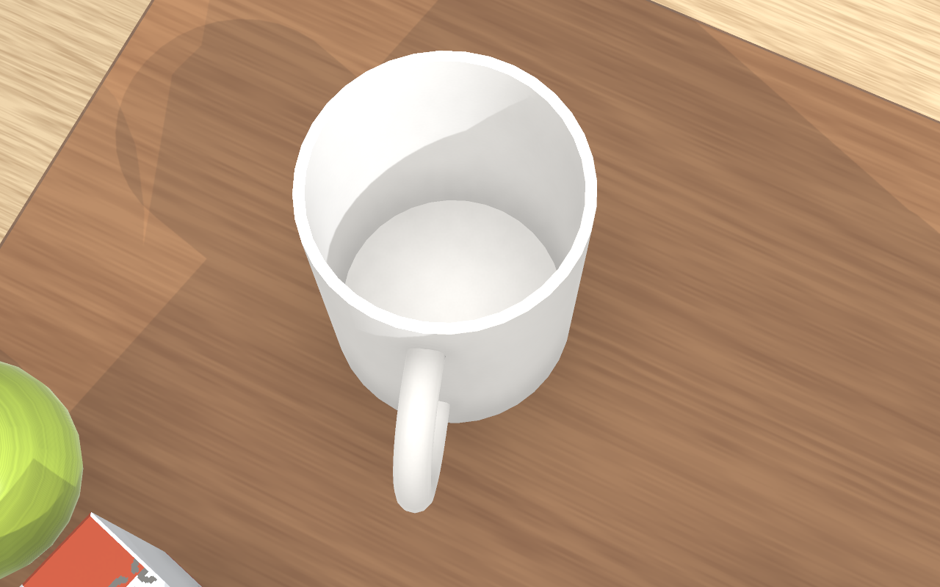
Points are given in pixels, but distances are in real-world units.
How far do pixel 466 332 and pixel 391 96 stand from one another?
0.244 ft

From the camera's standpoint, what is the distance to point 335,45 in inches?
18.71

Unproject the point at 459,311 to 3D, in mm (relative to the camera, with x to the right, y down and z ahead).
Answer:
(-3, 6, 442)

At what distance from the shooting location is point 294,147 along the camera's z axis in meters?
0.464

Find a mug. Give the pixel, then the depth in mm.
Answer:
[446, 240], 449 mm

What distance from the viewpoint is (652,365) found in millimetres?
440

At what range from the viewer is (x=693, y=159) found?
0.461 metres

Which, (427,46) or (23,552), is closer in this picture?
(23,552)

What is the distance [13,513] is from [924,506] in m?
0.271

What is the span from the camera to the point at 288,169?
46.1cm

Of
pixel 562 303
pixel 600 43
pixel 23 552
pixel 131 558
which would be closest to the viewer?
pixel 131 558

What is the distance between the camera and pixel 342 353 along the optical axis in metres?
0.442

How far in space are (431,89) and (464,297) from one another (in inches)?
3.55

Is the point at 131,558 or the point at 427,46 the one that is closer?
the point at 131,558

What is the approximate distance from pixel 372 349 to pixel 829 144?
185 millimetres

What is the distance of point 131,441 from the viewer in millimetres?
434

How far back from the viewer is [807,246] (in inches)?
17.79

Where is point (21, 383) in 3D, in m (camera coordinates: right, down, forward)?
(-0.128, 0.026, 0.393)
